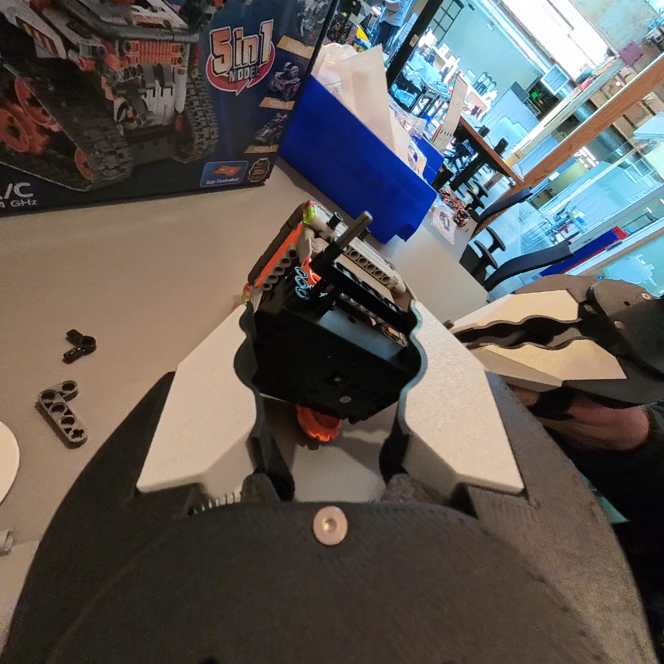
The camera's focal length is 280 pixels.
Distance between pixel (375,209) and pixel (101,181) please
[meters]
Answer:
0.307
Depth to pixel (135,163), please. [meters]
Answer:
0.204
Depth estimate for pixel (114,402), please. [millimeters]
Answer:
157
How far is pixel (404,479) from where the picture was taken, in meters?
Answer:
0.061
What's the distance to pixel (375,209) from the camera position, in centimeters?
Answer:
39.6
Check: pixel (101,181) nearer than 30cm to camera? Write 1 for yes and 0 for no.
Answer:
1
